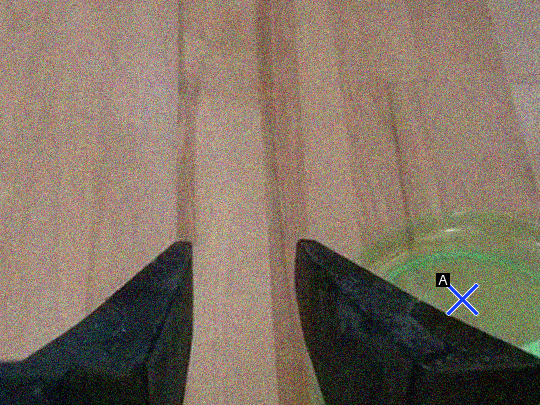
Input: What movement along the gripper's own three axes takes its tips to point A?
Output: 11.4 centimeters right, 7.3 centimeters down, 9.7 centimeters forward
